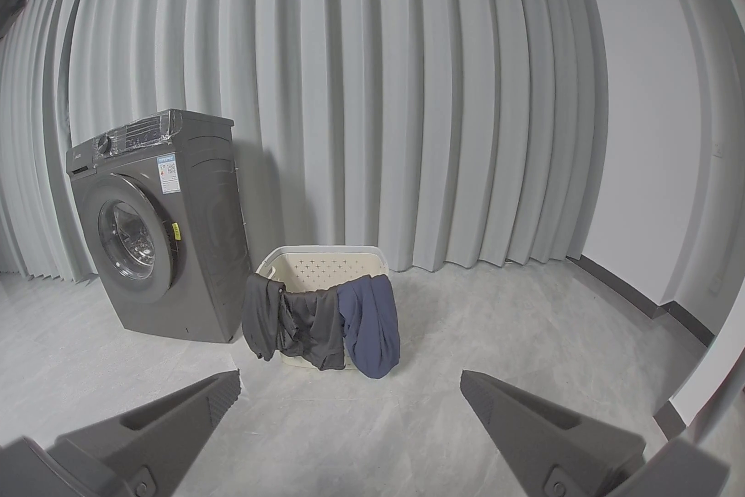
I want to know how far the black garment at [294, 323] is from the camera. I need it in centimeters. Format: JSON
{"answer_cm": 61.5}

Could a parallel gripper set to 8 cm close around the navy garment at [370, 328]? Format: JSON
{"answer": false}

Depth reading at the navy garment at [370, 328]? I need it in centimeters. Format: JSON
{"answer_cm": 59.0}

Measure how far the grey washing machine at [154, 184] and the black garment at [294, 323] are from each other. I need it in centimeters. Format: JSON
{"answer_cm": 58.9}

